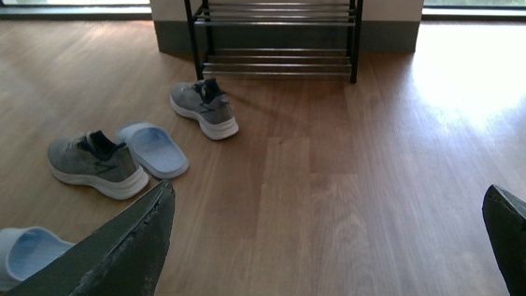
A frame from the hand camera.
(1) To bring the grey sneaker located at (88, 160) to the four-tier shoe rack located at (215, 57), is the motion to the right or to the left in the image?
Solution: right
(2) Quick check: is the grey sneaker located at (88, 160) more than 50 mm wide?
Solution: yep
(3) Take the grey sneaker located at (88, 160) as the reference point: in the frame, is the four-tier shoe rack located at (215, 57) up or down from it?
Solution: up
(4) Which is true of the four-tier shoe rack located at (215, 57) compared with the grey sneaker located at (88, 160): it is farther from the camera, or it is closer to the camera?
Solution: farther
